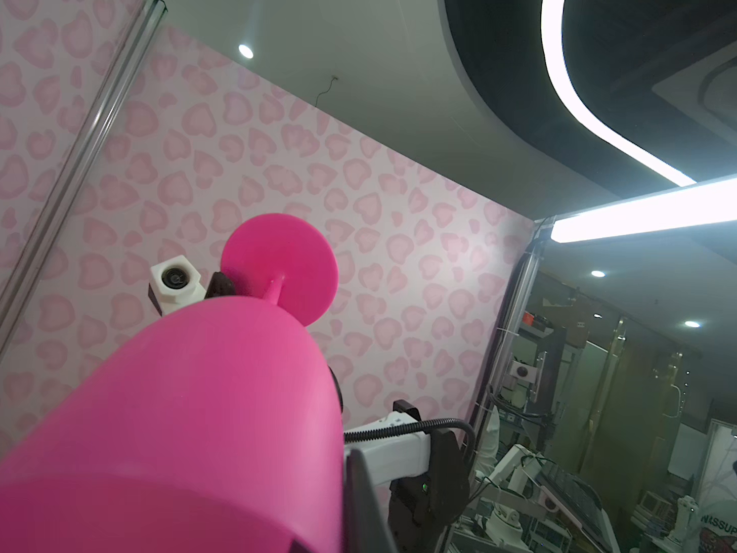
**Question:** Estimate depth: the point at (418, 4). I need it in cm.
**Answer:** About 173.8 cm.

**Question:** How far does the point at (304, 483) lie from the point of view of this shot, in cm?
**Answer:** The point at (304, 483) sits about 6.0 cm away.

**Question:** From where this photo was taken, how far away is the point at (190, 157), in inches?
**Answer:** Somewhere near 28.1 in.

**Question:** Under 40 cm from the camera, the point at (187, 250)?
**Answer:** Nope

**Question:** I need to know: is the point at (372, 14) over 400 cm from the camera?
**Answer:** Nope

